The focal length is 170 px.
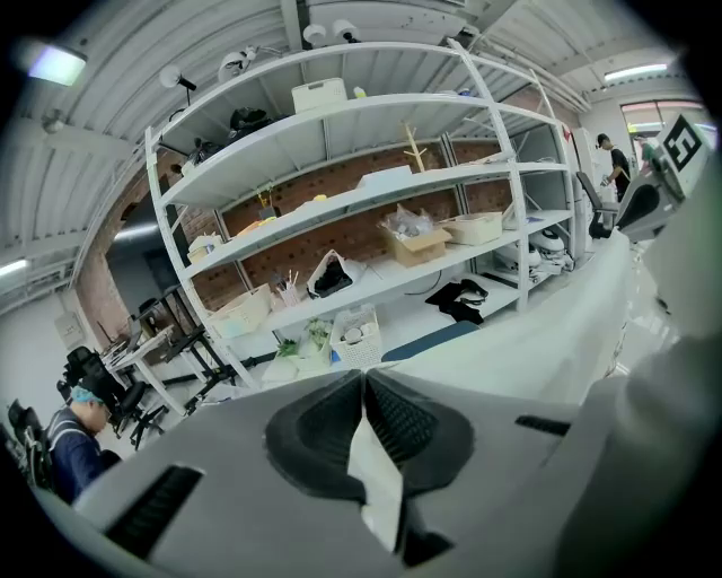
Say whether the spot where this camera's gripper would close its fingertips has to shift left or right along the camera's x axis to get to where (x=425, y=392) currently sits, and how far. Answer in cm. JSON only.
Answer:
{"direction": "right", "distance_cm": 2.2}

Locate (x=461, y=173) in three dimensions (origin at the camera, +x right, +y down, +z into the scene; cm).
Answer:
(49.5, -57.2, 67.8)

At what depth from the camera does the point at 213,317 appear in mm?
691

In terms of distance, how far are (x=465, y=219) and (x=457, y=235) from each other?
245 millimetres

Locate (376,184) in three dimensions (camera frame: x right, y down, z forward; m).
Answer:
(0.061, -0.445, 0.662)

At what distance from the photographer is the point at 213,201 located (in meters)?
0.878

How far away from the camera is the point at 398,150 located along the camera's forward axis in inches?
46.07

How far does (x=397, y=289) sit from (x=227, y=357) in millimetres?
1382

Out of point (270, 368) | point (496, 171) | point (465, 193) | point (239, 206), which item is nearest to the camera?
point (496, 171)

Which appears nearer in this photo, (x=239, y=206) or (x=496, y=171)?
(x=496, y=171)

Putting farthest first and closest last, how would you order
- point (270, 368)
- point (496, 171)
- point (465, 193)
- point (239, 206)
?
point (465, 193) > point (239, 206) > point (270, 368) > point (496, 171)

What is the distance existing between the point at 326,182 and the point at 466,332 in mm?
1345

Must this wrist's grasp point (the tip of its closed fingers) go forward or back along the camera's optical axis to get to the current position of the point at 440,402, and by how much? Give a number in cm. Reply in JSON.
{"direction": "back", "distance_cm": 5.1}

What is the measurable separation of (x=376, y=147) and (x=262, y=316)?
1.410 metres

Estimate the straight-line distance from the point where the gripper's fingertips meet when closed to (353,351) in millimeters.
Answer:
817

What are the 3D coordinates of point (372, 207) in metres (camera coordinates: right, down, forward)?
(0.087, -0.645, 1.273)

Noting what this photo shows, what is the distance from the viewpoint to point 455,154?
1210mm

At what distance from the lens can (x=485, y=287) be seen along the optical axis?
46.24 inches

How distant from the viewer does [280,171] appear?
97.2cm

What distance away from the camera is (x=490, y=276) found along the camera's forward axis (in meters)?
1.395

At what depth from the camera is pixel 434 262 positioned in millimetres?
814

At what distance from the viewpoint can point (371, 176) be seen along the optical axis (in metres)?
0.692

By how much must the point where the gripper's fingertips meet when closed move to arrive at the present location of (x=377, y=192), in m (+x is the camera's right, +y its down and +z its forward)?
(0.058, -0.465, 0.562)

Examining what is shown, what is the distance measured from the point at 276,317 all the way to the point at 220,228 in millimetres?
966

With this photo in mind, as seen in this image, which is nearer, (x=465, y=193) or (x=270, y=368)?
(x=270, y=368)

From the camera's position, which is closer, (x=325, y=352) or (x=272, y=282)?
(x=325, y=352)

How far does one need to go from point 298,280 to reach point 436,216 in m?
1.343
